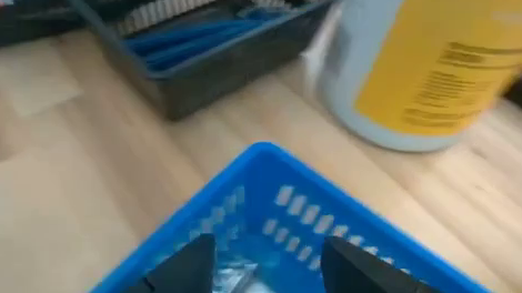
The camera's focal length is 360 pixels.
Q1. Give me the fingertip distance to the blue tray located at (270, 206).
A1. ~59 millimetres

